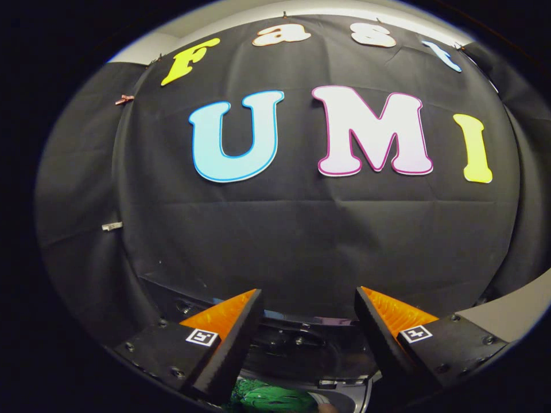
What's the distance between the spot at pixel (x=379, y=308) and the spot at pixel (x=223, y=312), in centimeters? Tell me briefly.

11.0 cm or so.

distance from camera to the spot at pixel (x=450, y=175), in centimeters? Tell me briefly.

It's about 38.2 cm away.

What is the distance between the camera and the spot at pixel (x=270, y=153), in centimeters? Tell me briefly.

Roughly 50.0 cm from the viewpoint.

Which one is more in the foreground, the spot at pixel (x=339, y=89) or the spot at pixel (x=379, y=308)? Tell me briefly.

That's the spot at pixel (x=379, y=308).

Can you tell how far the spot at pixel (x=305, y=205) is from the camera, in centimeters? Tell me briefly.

Somewhere near 49.5 cm.

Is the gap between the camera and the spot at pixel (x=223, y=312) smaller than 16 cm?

Yes.

